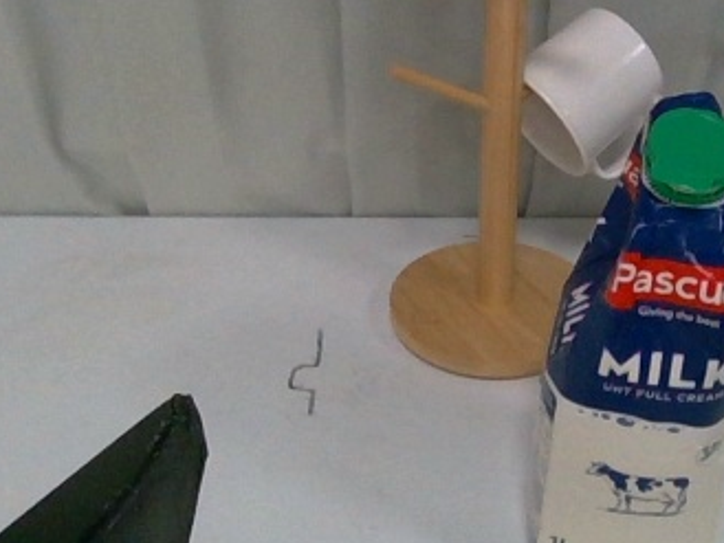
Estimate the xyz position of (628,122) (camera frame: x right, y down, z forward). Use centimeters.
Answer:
(14.6, -8.2, 46.6)

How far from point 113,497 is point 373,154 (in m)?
0.51

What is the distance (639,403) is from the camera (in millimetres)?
298

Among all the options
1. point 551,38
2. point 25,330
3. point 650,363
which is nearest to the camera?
point 650,363

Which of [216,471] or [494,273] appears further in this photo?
[494,273]

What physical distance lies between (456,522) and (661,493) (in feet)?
0.37

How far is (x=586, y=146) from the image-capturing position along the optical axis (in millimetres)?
453

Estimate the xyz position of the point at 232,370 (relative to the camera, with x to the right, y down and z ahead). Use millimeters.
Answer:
(-71, 55, 505)

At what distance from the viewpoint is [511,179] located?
0.47 m

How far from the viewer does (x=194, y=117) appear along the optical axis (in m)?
0.57

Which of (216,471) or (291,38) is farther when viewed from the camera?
(291,38)

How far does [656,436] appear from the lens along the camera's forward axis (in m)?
0.31

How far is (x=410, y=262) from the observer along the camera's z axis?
0.58m

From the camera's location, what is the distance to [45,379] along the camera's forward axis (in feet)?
1.67

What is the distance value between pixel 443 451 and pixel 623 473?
13.5 cm

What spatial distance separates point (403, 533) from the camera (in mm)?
407

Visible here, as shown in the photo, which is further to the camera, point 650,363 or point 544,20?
point 544,20

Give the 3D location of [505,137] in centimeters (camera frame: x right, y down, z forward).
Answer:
(7.5, -7.0, 45.2)

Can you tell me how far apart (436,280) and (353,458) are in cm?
14.0

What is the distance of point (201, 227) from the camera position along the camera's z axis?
24.74 inches

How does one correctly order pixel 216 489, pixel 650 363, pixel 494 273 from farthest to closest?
pixel 494 273
pixel 216 489
pixel 650 363

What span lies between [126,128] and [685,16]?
0.36 metres

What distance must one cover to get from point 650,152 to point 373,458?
234 mm
